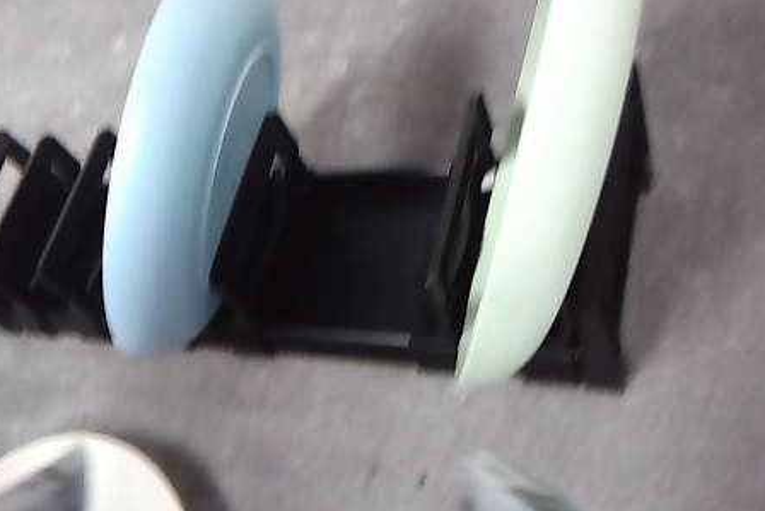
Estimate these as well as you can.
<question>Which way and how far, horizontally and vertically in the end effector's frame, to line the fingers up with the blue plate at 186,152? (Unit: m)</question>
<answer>left by 0.033, up by 0.026</answer>
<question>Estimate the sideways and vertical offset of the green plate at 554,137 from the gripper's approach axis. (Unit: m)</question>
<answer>right by 0.075, up by 0.043</answer>
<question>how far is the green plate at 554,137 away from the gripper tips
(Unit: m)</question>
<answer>0.130</answer>
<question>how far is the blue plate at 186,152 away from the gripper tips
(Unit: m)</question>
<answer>0.183</answer>
